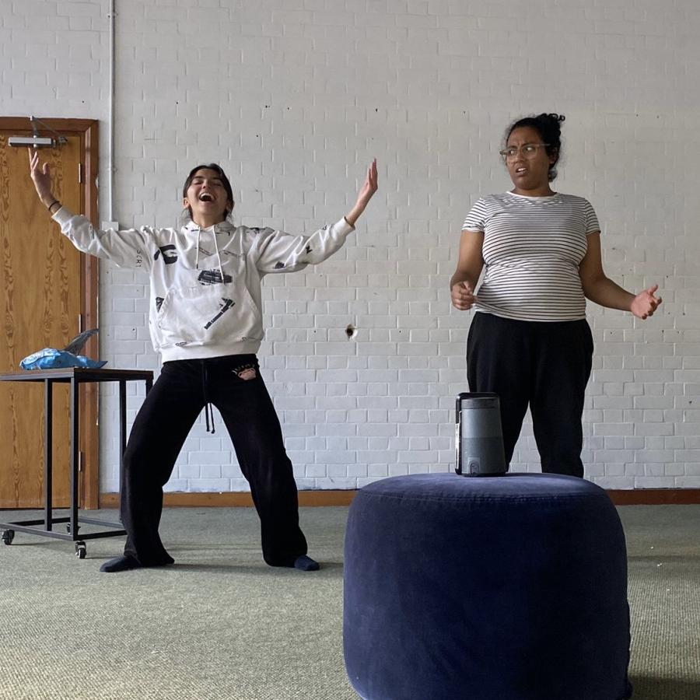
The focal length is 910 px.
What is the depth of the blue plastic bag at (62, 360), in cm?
385.7
